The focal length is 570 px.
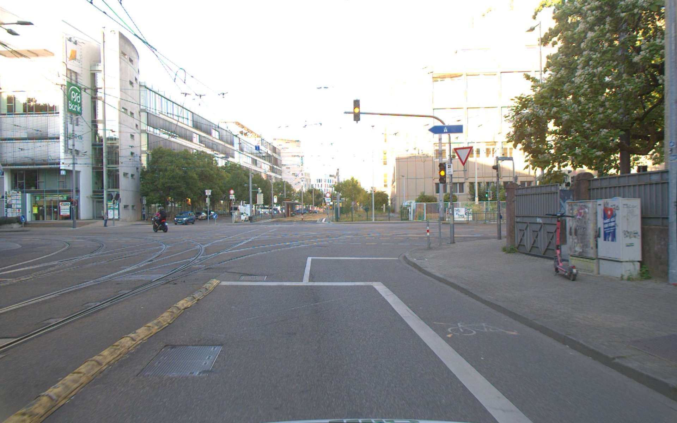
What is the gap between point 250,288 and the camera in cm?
1136

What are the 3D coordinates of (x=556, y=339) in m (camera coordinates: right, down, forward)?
(2.58, 1.52, 6.91)

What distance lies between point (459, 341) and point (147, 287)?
7358 mm

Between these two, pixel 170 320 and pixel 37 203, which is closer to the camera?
pixel 170 320

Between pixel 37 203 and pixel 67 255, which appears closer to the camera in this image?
pixel 67 255

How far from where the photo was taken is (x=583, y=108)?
65.1ft

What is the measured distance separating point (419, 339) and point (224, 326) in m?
2.66

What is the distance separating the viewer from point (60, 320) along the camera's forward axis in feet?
27.0

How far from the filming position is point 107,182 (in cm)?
7828

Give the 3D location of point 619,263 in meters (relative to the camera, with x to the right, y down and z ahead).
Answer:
(5.05, 0.97, 10.46)

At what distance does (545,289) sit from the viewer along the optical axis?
33.6ft

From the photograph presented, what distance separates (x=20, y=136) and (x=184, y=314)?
77722mm

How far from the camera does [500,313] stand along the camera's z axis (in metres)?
8.67

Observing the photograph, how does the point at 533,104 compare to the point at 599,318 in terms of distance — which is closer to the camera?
the point at 599,318

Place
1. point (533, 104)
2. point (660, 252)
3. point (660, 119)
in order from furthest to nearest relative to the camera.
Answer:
1. point (660, 119)
2. point (533, 104)
3. point (660, 252)

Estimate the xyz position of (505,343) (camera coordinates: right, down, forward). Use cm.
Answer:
(189, 151, 668)

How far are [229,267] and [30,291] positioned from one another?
5.14m

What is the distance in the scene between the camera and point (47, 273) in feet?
49.9

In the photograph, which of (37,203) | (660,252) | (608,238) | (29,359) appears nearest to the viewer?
(29,359)

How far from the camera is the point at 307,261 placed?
56.3 feet

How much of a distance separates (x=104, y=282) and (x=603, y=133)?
15458 mm

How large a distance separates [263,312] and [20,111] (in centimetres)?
7889

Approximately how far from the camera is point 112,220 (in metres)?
78.1
